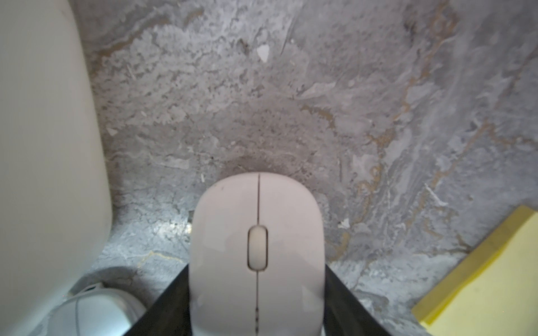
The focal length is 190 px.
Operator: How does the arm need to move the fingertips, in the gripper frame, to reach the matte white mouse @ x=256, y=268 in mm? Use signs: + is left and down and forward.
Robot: [+1, -22, -14]
